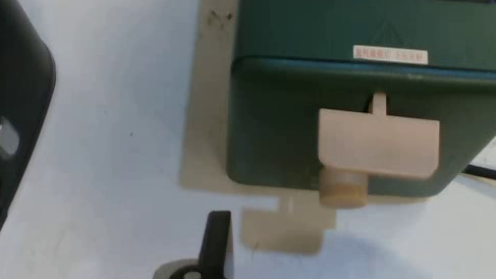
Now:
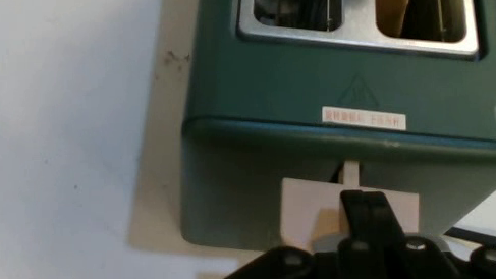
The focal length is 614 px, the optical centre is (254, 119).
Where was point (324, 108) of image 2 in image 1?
[355, 46]
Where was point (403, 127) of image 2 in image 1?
[425, 62]
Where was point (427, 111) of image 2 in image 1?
[446, 47]
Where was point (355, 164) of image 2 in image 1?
[383, 96]
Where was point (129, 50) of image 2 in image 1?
[175, 11]
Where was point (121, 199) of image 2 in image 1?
[172, 144]
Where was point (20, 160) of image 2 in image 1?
[82, 111]
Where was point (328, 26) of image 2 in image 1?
out of view
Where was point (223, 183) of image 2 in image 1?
[266, 119]
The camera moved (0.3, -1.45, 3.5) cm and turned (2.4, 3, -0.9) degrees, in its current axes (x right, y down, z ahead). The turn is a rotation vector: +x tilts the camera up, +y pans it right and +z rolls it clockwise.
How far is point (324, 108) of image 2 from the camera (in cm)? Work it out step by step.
In image 1: (355, 46)
Lens distortion: small
Without the rotation = (355, 46) rotated by (-2.4, -3, 0.9) degrees = (323, 74)
Parallax in y = 74 - 108 = -34 px
Pixels from centre = 74 - 119 = -45 px
Depth = (focal length · move down - pixels from centre · move ahead) / parallax = (614 · (-1.45) - (-45) · 3.5) / (-34) = (-890.3 - (-157.5)) / (-34) = -732.8 / (-34) = 21.6 cm
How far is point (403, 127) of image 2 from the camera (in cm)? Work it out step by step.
In image 1: (425, 62)
Lens distortion: small
Without the rotation = (425, 62) rotated by (-2.4, -3, 0.9) degrees = (391, 91)
Parallax in y = 91 - 127 = -36 px
Pixels from centre = 91 - 119 = -28 px
Depth = (focal length · move down - pixels from centre · move ahead) / parallax = (614 · (-1.45) - (-28) · 3.5) / (-36) = (-890.3 - (-98)) / (-36) = -792.3 / (-36) = 22.0 cm
